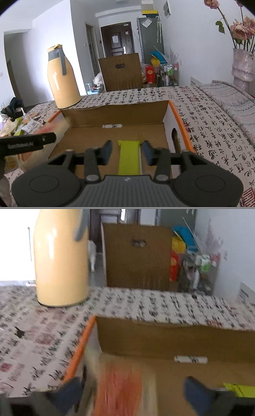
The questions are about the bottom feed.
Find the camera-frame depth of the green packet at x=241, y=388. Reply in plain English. Around 23.6 cm.
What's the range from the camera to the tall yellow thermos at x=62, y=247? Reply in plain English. Approximately 41.9 cm.
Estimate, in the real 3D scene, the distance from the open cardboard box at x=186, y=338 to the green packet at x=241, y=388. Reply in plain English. approx 11.6 cm
